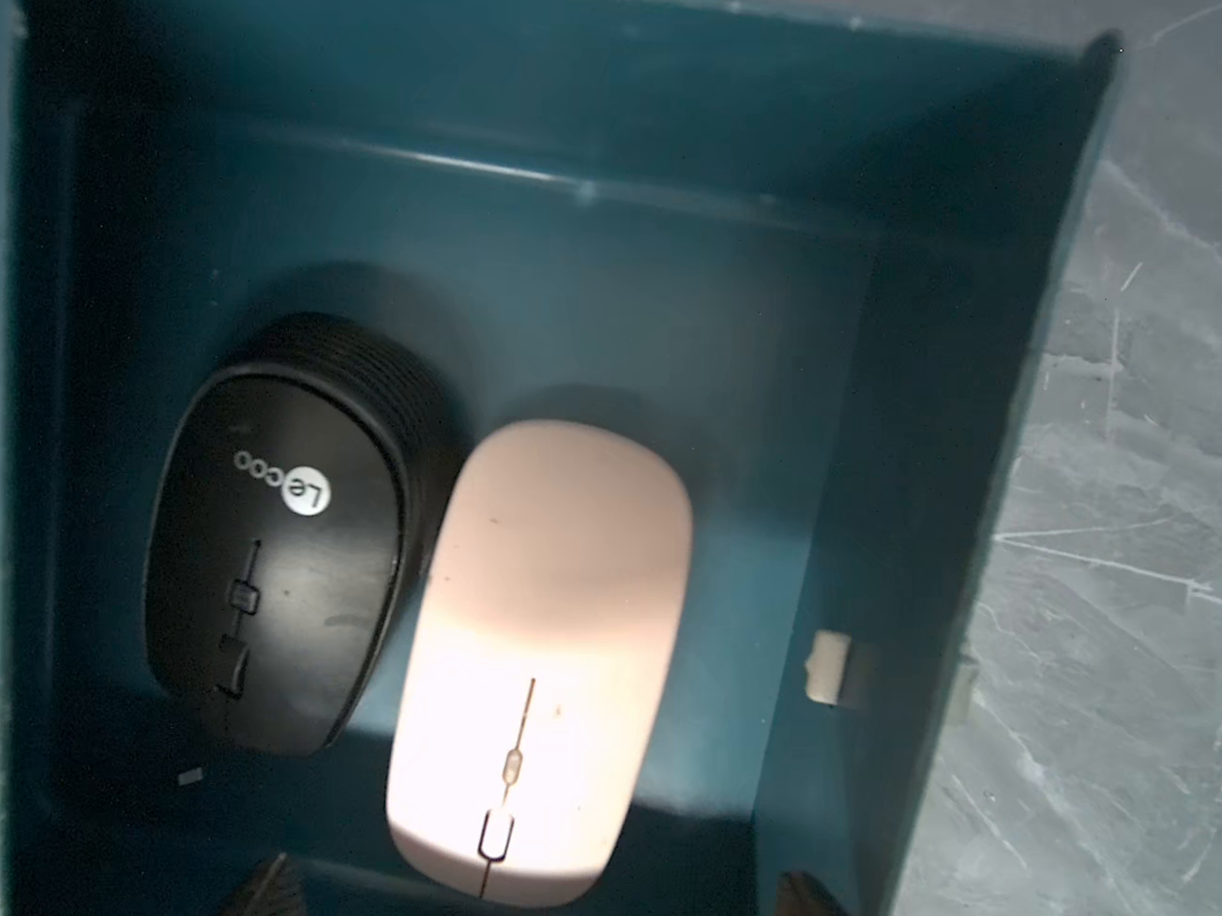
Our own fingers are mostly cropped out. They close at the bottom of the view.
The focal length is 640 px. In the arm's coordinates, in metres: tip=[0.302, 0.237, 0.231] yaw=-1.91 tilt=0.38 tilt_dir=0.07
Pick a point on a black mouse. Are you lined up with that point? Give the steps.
Black mouse: at (273, 552)
Spot straight below the gripper: (597, 767)
Offset right in the picture ≈ -0.070 m
Offset up in the picture ≈ 0.044 m
Picture right, in the arm's axes = (cos(yaw), sin(yaw)) = (cos(-1.91), sin(-1.91)) = (-0.333, -0.943)
Picture up, in the arm's axes = (-sin(yaw), cos(yaw)) = (0.943, -0.333)
Move = offset right × picture right + offset up × picture up = -0.070 × (-0.333, -0.943) + 0.044 × (0.943, -0.333) = (0.065, 0.051) m
Target = tip + move = (0.302, 0.237) + (0.065, 0.051) = (0.367, 0.288) m
Distance to move = √(0.065² + 0.051²) = 0.083 m
Lined up (within 0.02 m)? 0.083 ≥ 0.02, so no
